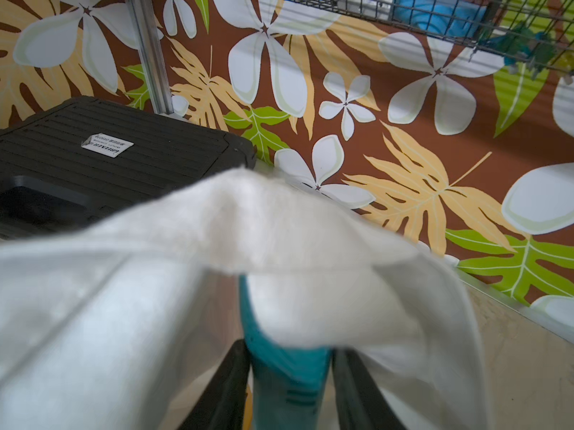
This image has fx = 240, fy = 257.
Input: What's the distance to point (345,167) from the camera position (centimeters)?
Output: 44.2
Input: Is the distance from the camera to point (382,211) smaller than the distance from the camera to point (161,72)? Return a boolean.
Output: true
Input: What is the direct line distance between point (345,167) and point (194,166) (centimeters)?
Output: 25.8
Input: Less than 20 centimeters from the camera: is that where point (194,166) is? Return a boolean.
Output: false
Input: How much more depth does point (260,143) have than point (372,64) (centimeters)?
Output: 20.4
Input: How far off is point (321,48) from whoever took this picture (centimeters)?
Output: 36.0
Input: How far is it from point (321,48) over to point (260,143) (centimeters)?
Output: 22.4
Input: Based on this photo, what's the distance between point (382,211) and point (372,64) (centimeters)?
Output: 22.7
